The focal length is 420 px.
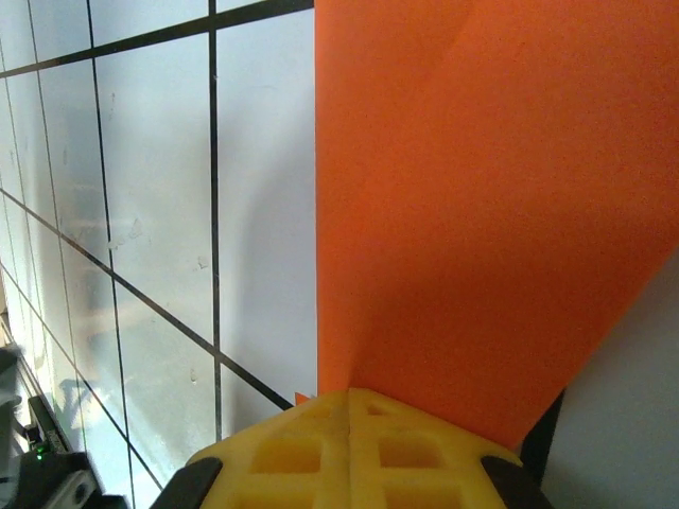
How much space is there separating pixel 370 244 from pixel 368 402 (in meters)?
0.031

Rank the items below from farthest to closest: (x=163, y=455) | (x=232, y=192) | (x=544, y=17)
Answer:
(x=163, y=455), (x=232, y=192), (x=544, y=17)

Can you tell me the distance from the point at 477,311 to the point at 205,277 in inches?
3.82

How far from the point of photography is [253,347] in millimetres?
124

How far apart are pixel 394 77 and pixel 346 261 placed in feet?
0.116

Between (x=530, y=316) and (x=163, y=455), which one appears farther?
(x=163, y=455)

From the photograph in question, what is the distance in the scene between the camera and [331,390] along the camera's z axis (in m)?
0.096

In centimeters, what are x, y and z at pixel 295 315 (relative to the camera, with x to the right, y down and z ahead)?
(-1.1, 1.4, 10.6)

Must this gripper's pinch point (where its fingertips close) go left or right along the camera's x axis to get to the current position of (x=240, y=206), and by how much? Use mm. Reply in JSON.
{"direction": "left", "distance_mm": 29}

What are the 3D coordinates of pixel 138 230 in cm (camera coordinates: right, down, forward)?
(-8.3, -1.2, 17.2)

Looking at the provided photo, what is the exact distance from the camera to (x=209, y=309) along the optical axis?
0.139 m

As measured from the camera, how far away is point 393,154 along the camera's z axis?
0.236 feet

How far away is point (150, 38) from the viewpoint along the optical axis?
0.138 m

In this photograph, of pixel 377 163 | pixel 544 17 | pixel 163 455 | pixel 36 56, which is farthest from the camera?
pixel 36 56

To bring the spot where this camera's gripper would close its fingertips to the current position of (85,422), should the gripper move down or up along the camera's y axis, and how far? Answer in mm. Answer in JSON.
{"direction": "down", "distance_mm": 86}

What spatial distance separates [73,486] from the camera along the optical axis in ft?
0.460

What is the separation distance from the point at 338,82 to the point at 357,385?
6.1 centimetres

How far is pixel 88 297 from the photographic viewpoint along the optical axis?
0.801ft

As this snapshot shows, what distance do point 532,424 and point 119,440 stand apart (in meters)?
0.256

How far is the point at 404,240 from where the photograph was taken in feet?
0.241

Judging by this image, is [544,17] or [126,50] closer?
[544,17]

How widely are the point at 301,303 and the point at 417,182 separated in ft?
0.155

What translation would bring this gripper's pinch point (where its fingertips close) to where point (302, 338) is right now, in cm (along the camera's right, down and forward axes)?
(-1.1, -1.4, 1.3)

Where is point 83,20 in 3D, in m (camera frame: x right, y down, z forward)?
(-0.111, -0.103, 0.179)

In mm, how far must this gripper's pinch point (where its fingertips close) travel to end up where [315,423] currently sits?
20

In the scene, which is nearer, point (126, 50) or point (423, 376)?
point (423, 376)

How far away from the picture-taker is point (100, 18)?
166 millimetres
